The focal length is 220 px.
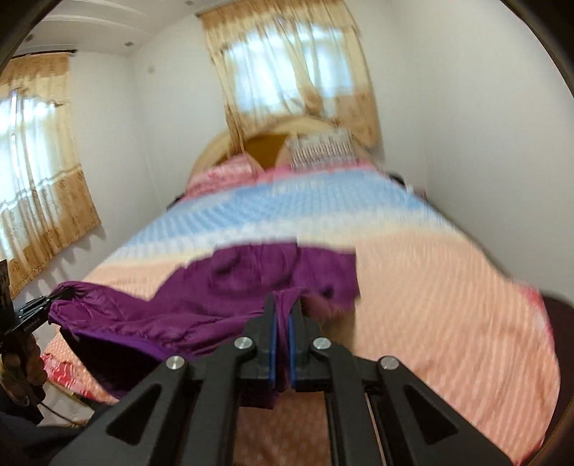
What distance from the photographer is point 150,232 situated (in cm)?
111.8

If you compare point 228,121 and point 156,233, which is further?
point 228,121

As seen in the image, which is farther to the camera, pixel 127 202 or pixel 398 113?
pixel 127 202

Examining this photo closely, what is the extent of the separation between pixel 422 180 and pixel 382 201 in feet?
5.02

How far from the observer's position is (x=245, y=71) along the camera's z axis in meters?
1.56

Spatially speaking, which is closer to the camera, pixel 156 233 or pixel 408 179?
pixel 156 233

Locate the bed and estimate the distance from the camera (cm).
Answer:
[431,287], 36.2 cm

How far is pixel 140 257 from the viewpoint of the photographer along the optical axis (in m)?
0.84

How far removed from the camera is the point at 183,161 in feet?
6.92

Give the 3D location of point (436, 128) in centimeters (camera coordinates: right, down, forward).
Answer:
(134.7, -100.5, 133.7)

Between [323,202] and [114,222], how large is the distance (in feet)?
6.51

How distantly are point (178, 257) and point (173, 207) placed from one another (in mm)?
987

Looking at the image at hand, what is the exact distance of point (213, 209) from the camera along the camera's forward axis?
119.2 cm

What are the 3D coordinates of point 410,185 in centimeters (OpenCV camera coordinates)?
(134.1, -61.0, 191.0)

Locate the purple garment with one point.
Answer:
(251, 283)

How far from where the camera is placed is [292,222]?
80.9 cm

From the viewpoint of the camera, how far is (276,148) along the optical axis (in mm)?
1928

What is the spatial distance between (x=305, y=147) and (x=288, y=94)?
544 millimetres

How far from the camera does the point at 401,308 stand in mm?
346
